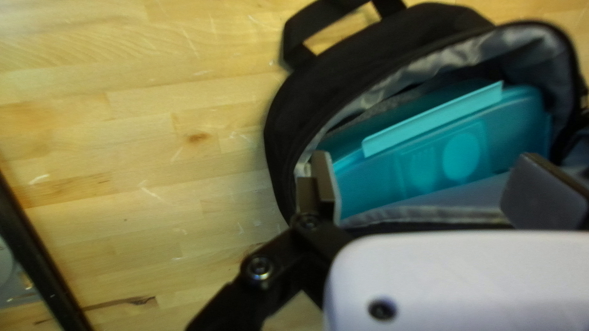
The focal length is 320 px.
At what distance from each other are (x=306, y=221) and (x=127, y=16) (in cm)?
28.0

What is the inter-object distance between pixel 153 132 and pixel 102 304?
0.261m

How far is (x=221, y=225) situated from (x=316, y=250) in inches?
13.19

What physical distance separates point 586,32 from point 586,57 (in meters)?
0.034

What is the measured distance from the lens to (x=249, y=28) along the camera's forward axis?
0.315 m

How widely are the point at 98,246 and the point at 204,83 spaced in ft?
0.783

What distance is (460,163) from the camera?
0.319m

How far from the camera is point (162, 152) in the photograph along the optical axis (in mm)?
352

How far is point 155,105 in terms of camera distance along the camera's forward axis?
32.8cm

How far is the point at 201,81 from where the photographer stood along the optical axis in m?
0.327

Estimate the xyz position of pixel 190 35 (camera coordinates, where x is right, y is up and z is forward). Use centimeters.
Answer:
(-9.5, 11.8, 30.7)

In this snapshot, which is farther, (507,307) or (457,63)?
(457,63)

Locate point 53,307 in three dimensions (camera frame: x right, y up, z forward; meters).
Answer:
(-0.286, -0.179, 0.389)

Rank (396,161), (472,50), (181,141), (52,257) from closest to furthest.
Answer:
(472,50)
(396,161)
(181,141)
(52,257)

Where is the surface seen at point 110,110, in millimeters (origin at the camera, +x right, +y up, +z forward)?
(-179, 49, 321)

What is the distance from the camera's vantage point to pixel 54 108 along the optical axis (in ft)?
1.015

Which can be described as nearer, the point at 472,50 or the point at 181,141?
the point at 472,50

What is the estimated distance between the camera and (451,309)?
63 mm

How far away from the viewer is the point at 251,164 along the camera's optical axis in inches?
14.99

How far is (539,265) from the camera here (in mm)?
72

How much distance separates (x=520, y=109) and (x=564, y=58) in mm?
52

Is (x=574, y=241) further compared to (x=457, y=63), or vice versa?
(x=457, y=63)

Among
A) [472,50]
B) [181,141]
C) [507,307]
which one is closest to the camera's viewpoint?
[507,307]
